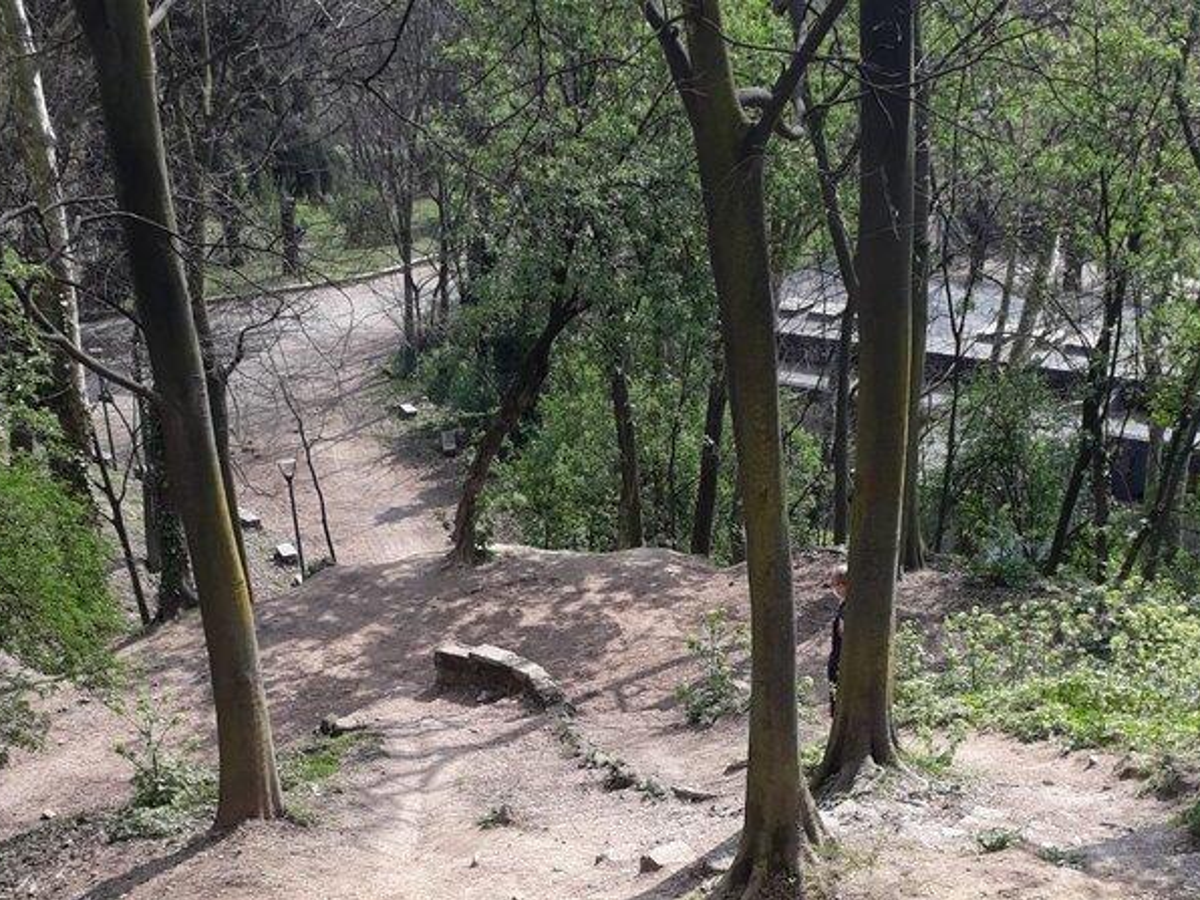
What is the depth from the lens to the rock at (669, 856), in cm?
825.0
